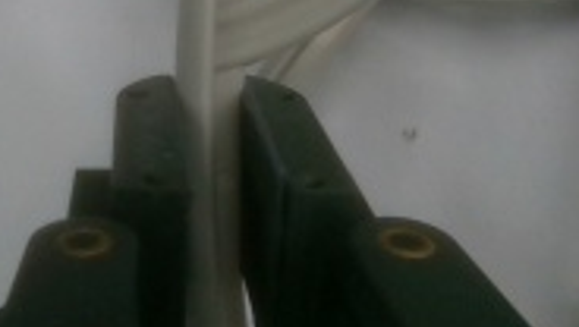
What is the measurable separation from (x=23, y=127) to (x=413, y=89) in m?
0.087

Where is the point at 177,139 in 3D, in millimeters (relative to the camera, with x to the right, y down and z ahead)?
(-14, -3, 86)

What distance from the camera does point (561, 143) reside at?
158 mm

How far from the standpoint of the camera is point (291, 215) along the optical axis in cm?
7.8

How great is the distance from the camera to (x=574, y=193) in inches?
6.20

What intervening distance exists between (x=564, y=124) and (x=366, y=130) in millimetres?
41

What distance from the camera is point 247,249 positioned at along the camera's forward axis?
92 millimetres

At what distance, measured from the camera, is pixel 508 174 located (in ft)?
0.514

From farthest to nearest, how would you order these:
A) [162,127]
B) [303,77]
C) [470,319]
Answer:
[303,77] > [162,127] > [470,319]

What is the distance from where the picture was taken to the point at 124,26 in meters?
0.153

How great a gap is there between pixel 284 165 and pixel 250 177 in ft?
0.040

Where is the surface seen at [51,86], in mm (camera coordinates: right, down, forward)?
(-54, -17, 150)

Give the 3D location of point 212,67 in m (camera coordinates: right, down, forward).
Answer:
(-0.011, -0.014, 0.099)

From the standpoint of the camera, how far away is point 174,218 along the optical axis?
76 mm

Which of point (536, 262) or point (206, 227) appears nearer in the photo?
point (206, 227)

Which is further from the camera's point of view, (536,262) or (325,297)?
(536,262)

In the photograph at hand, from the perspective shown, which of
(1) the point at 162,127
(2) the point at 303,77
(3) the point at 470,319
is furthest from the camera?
(2) the point at 303,77

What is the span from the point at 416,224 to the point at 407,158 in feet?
0.254

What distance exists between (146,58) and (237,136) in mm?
62

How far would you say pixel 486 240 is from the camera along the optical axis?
155 mm

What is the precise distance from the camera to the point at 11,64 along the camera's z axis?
150 mm

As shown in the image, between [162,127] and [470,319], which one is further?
[162,127]
